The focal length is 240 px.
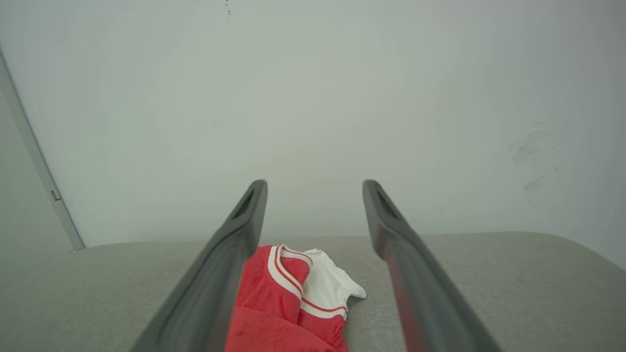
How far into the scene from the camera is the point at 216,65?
1.933 feet

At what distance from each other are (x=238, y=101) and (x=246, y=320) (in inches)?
20.03

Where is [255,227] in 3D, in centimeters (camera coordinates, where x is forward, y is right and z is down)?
(8.6, -2.0, 1.9)

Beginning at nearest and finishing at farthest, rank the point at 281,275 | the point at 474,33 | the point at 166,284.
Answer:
the point at 281,275 → the point at 166,284 → the point at 474,33

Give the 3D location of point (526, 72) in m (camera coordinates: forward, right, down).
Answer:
(0.494, 0.466, -0.220)

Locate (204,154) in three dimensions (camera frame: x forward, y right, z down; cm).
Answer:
(65.7, -29.6, -5.4)

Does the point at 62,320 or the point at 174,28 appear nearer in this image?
the point at 62,320

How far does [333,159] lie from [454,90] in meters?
0.31

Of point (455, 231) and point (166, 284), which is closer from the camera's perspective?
point (166, 284)

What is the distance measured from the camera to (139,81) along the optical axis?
2.069ft

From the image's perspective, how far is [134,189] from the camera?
2.384 ft

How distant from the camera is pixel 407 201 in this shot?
60.6cm

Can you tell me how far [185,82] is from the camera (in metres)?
0.61

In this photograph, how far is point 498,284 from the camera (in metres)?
0.30

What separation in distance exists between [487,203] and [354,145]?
359 mm

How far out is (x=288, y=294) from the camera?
28.1cm

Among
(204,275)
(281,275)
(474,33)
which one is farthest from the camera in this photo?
(474,33)

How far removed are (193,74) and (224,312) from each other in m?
0.68

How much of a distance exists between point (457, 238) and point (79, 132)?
3.425ft

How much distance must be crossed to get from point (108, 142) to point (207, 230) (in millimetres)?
396

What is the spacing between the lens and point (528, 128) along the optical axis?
0.52 meters

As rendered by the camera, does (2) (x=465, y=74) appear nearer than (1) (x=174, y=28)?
Yes

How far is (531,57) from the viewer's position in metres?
0.48
